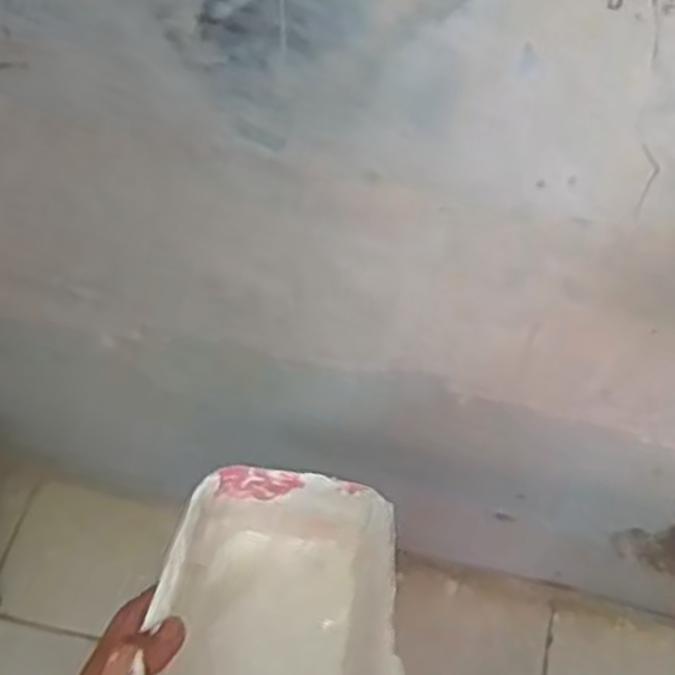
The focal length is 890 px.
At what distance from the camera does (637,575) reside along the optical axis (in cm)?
125.4

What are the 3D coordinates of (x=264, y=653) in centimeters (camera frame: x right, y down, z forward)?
(-3.9, 17.8, 52.2)

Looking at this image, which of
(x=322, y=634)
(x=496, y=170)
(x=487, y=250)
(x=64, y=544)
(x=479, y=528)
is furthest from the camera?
(x=64, y=544)

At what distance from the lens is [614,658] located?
141.4cm

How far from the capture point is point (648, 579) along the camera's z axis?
4.115ft

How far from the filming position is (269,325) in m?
0.95

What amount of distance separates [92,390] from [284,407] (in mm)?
223

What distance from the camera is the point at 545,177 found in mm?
594

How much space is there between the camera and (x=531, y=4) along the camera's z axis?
478mm

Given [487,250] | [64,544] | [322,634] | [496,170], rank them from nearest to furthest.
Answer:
1. [322,634]
2. [496,170]
3. [487,250]
4. [64,544]

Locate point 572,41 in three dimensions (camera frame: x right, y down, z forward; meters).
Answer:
(0.135, -0.170, 0.490)

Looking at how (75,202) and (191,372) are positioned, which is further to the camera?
(191,372)

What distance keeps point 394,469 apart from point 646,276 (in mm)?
507

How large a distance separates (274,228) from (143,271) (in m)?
0.18

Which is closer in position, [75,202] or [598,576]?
[75,202]

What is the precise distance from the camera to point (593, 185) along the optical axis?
0.59 meters

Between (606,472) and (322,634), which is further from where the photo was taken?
(606,472)

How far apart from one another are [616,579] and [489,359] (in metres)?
0.61

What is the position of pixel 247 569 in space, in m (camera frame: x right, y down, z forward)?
(-0.051, 0.136, 0.541)

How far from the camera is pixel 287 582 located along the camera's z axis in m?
0.54

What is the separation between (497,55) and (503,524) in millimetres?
817

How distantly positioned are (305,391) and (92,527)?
689 mm

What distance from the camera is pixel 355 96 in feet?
1.91
